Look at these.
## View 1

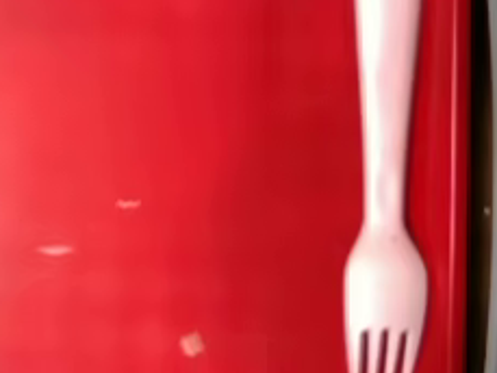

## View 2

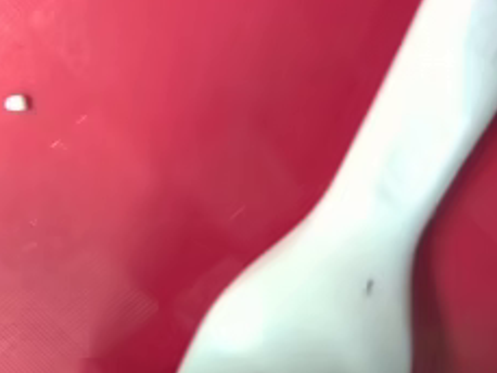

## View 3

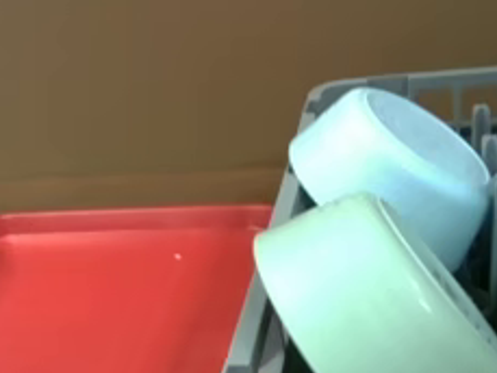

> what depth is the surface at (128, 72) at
Its depth is about 0.649 m.
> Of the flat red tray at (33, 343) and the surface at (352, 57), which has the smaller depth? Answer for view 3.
The flat red tray at (33, 343) is closer.
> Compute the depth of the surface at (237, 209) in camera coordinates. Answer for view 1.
0.237 m, roughly.
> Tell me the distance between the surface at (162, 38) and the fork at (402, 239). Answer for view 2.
roughly 0.036 m
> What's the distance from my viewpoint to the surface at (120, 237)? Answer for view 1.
That's 0.237 m.
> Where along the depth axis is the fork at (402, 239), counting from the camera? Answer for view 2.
The depth is 0.080 m.
